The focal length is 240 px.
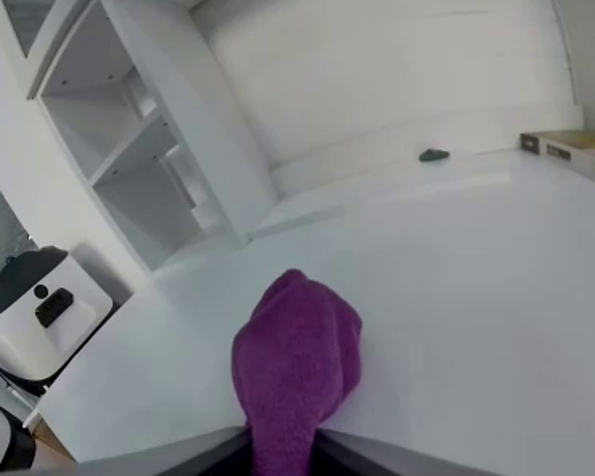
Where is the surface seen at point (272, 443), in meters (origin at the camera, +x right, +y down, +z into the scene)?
(-0.009, 0.074, 0.068)

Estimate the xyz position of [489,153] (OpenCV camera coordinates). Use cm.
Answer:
(36.3, -18.2, 41.5)

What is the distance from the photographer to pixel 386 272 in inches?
8.00

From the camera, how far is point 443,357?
4.45 inches

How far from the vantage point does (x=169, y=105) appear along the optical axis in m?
0.32

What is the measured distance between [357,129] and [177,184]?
18.61 inches

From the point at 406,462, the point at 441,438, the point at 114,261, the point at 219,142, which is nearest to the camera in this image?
the point at 406,462

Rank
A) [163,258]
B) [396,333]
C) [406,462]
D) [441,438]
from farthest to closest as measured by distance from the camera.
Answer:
[163,258], [396,333], [441,438], [406,462]

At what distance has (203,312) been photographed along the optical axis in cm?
26.0

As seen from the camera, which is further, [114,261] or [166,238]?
[114,261]

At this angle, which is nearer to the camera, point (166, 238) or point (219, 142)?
point (219, 142)

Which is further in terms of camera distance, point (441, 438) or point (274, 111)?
point (274, 111)

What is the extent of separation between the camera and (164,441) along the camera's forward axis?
4.52 inches

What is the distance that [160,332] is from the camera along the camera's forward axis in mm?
260

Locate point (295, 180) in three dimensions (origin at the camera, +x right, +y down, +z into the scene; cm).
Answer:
(-0.5, -12.9, 56.6)

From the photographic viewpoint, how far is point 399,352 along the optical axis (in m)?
0.13

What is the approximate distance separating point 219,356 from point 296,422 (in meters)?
0.13

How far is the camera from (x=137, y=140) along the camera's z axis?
371 millimetres

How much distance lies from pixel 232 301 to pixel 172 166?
0.53 metres

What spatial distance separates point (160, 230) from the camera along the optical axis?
55.4 centimetres

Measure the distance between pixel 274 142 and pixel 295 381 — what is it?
55.5 cm

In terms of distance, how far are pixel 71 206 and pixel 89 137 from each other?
66.1 centimetres

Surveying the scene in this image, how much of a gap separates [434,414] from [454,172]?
347mm
